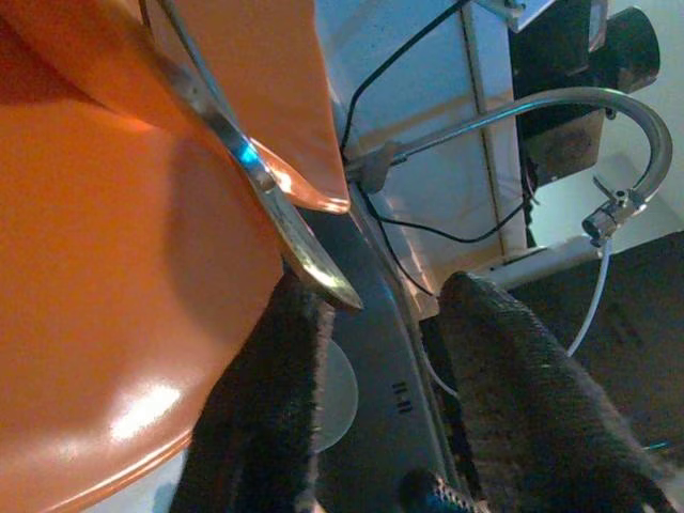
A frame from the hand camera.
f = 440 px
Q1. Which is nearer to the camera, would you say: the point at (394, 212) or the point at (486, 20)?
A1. the point at (486, 20)

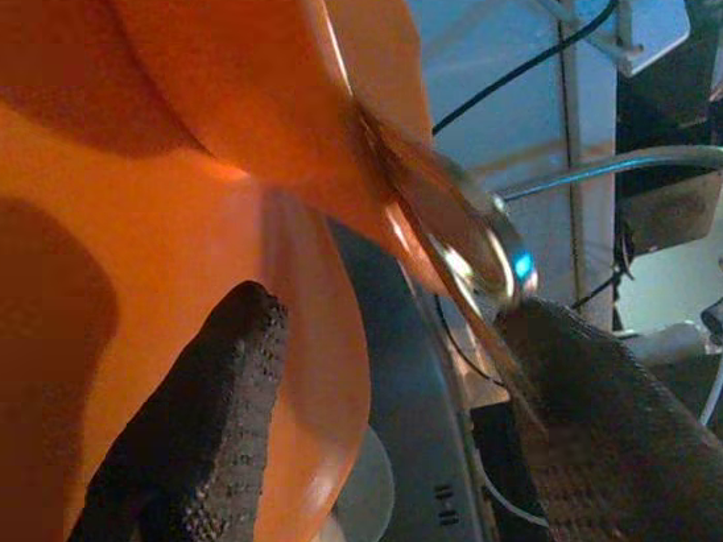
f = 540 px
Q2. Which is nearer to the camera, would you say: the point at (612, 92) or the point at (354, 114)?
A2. the point at (354, 114)

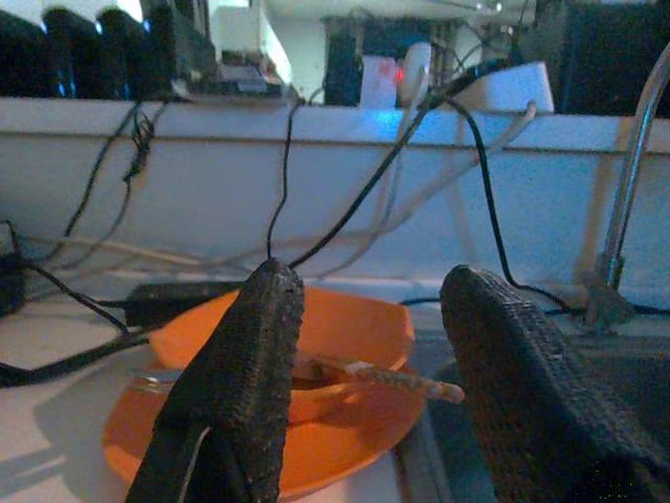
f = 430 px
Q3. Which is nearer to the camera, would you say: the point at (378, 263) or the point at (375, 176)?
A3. the point at (375, 176)

